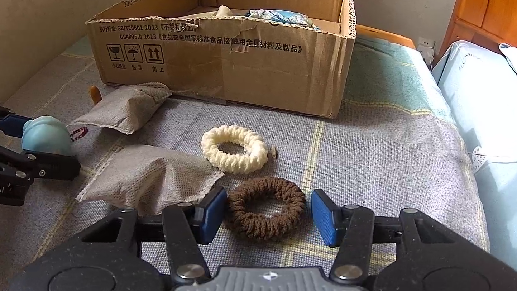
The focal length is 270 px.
If you cropped rows off the top of the photo one at a time, which of the brown scrunchie at x=258, y=227 or the cream scrunchie at x=252, y=162 would disappear first?
A. the brown scrunchie B. the cream scrunchie
B.
If you slide a sheet of paper down over the printed photo from its top edge, which of the cream scrunchie at x=252, y=162 or the brown scrunchie at x=258, y=227 gets hidden first?
A. the cream scrunchie B. the brown scrunchie
A.
If this image were split down the middle into two tiles, which tile would hold the part of the cardboard box at x=144, y=39, left or right?
A. left B. right
A.
The cardboard box at x=144, y=39 would vanish from the frame earliest under a pan in which direction, right or left?
A. right B. left
A.
